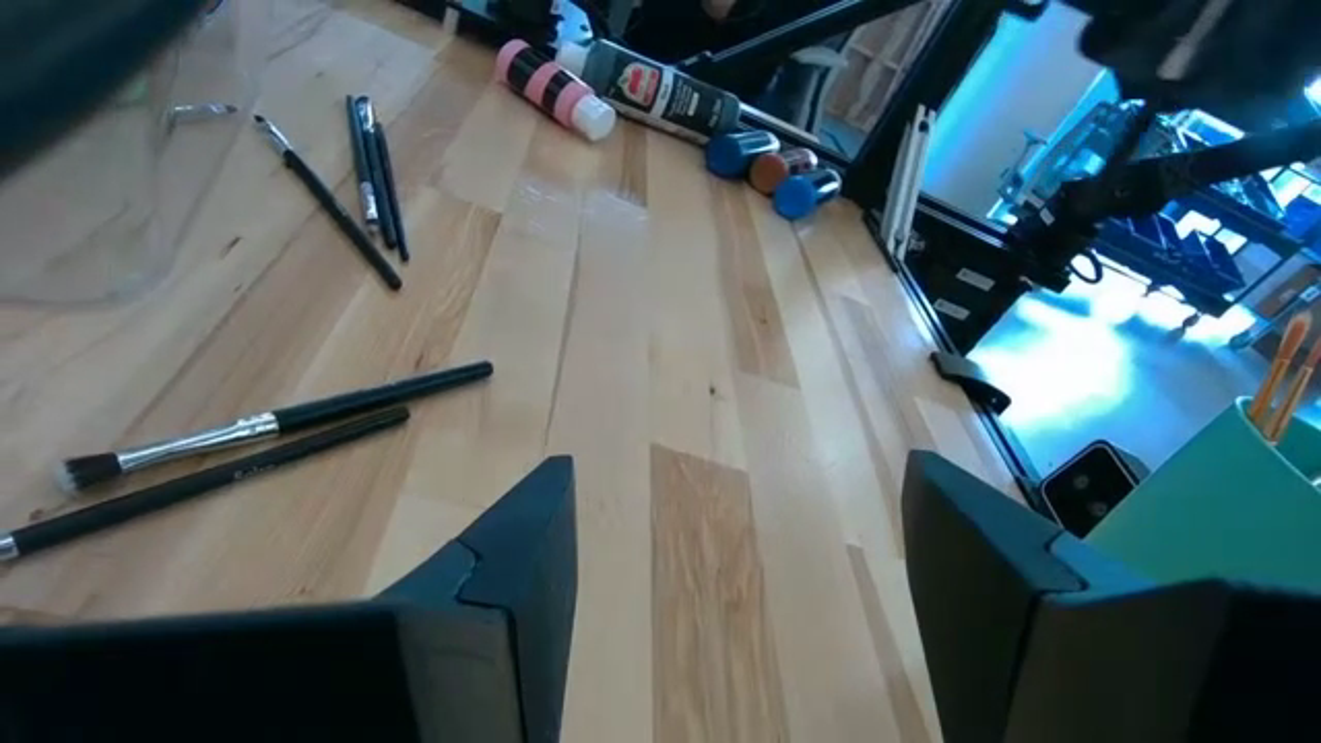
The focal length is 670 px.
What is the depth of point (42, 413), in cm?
18.4
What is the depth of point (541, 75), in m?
0.497
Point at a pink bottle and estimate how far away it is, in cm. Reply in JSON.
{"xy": [529, 71], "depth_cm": 50.0}
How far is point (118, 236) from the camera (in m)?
0.244
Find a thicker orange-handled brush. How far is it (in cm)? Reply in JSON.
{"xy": [1286, 411], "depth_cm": 20.0}
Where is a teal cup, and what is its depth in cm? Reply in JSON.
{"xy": [1218, 519], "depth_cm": 19.5}
